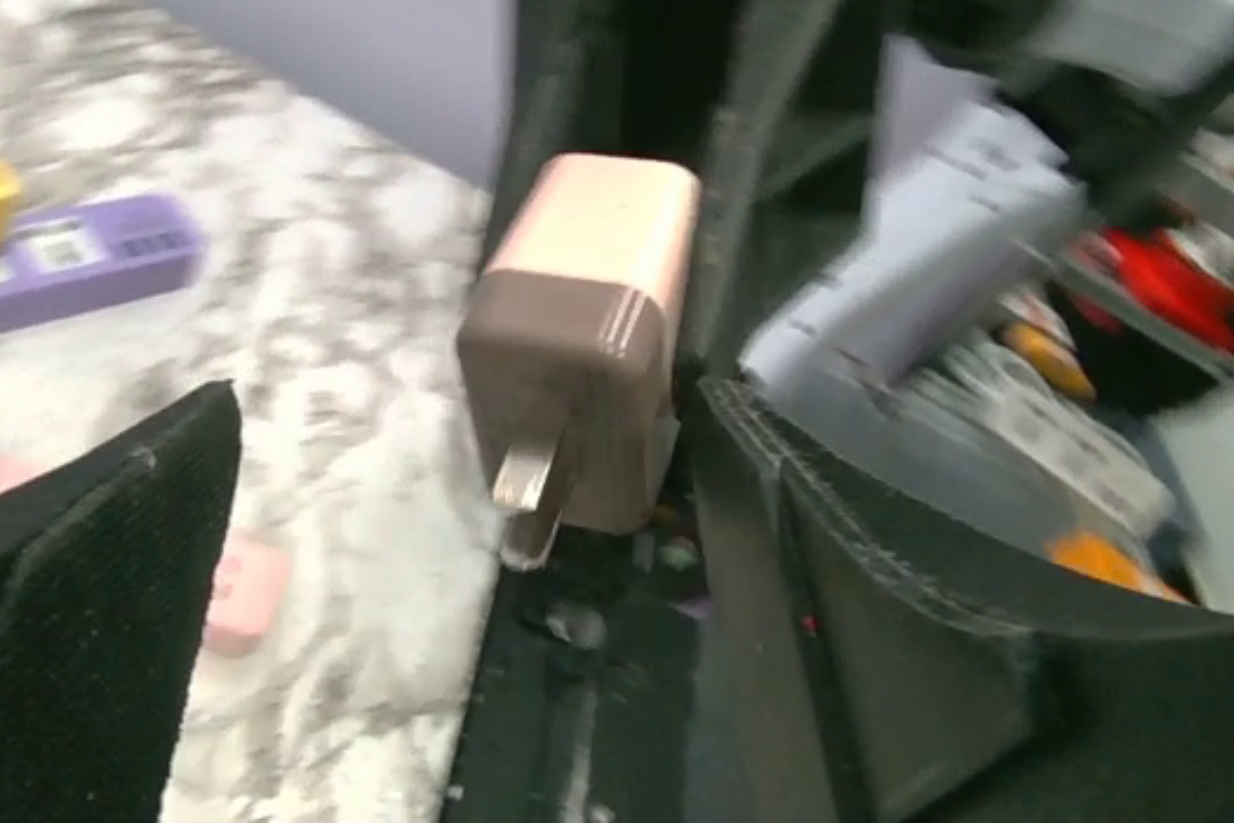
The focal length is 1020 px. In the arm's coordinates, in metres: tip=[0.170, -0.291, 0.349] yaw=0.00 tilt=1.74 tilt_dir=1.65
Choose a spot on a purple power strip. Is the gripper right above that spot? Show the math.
Purple power strip: at (99, 252)
Where the gripper would land: (465, 402)
Offset right in the picture ≈ -0.086 m
Offset up in the picture ≈ 0.324 m
Picture right, in the arm's axes = (cos(yaw), sin(yaw)) = (cos(0.00), sin(0.00)) = (1.000, 0.000)
Picture up, in the arm's axes = (-sin(yaw), cos(yaw)) = (0.000, 1.000)
Move = offset right · picture right + offset up · picture up = -0.086 · (1.000, 0.000) + 0.324 · (0.000, 1.000) = (-0.086, 0.324) m
Target = tip + move = (0.170, -0.291) + (-0.086, 0.324) = (0.084, 0.033) m
Distance to move = √((-0.086)² + 0.324²) = 0.335 m
Lined up (within 0.02 m)? 0.335 ≥ 0.02, so no
